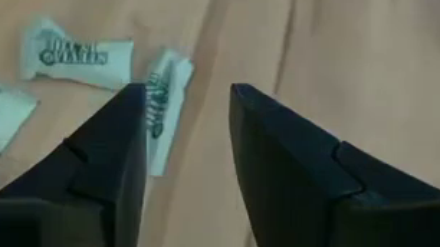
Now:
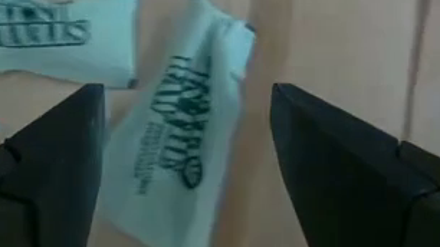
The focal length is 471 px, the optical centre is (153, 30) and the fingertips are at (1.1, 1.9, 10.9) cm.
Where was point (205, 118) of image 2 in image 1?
[165, 106]
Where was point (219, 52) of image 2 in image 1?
[174, 73]
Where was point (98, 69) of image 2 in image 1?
[111, 77]
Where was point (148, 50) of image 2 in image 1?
[137, 71]
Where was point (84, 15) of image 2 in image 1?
[105, 49]
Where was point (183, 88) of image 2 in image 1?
[155, 88]
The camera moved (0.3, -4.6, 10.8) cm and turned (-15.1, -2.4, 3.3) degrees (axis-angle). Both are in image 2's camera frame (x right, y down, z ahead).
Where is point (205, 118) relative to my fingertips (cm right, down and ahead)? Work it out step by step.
In image 1: (165, 106)
Lens distortion: small
Corrected for the turn = (165, 106) rotated by (15.1, 2.4, -3.3) degrees = (185, -20)
Shift in y = -20 - 118 = -138 px
Pixels from centre = -20 - 30 = -50 px
Depth = (focal length · move down - pixels from centre · move ahead) / shift = (471 · (-4.6) - (-50) · 10.8) / (-138) = (-2166.6 - (-540)) / (-138) = -1626.6 / (-138) = 11.8 cm
Right of the camera = (x - centre x) · depth / focal length = (205 - 153) · 11.8 / 471 = 1.3 cm
Down from the camera = (y - centre y) · depth / focal length = (118 - 30) · 11.8 / 471 = 2.2 cm
Offset = (right, down, depth) - fingertips = (1.3, 2.2, 11.8) - (1.1, 1.9, 10.9) = (0.2, 0.3, 0.9) cm
Between the fingers? maybe
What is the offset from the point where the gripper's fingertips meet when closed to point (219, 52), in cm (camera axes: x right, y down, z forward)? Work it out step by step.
In image 1: (174, 73)
Lens distortion: small
Corrected for the turn = (174, 73) rotated by (15.1, 2.4, -3.3) degrees = (193, -54)
Shift in y = -54 - 52 = -106 px
Pixels from centre = -54 - 30 = -84 px
Depth = (focal length · move down - pixels from centre · move ahead) / shift = (471 · (-4.6) - (-84) · 10.8) / (-106) = (-2166.6 - (-907.2)) / (-106) = -1259.4 / (-106) = 11.9 cm
Right of the camera = (x - centre x) · depth / focal length = (219 - 153) · 11.9 / 471 = 1.7 cm
Down from the camera = (y - centre y) · depth / focal length = (52 - 30) · 11.9 / 471 = 0.6 cm
Offset = (right, down, depth) - fingertips = (1.7, 0.6, 11.9) - (1.1, 1.9, 10.9) = (0.6, -1.3, 1.0) cm
Between the fingers? maybe
